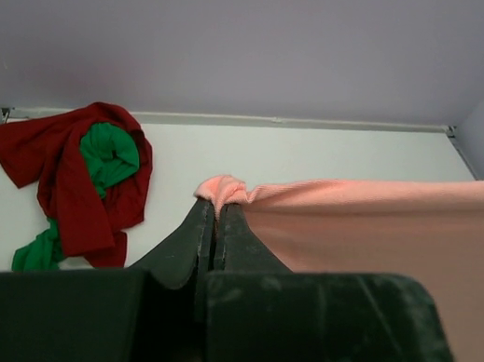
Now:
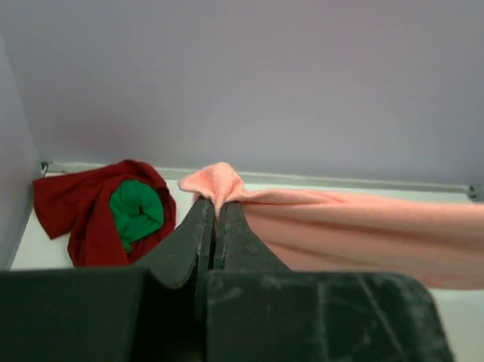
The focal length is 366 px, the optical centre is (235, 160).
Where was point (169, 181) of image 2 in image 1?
[144, 124]
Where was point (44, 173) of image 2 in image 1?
[5, 119]
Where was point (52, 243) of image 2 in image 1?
[20, 192]
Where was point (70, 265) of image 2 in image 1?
[41, 214]
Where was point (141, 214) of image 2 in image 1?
[114, 158]
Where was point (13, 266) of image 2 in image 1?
out of view
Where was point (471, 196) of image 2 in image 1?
[450, 136]
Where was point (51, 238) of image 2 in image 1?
[19, 187]
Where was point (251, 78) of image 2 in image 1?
[229, 8]
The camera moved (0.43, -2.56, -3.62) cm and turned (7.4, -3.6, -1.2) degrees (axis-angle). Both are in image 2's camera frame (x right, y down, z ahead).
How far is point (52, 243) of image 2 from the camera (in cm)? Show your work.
Match in image 1: (20, 192)
Lens distortion: small
Without the rotation = (20, 192) rotated by (-7.4, 3.6, 1.2) degrees = (45, 234)
Disparity in y = 234 - 243 = -9 px, too small to triangulate
Depth by eye ≈ 70.6 cm
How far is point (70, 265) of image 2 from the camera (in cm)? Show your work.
Match in image 1: (41, 214)
Lens distortion: small
Without the rotation = (41, 214) rotated by (-7.4, 3.6, 1.2) degrees = (63, 257)
Disparity in y = 257 - 265 = -8 px, too small to triangulate
Depth by eye ≈ 68.0 cm
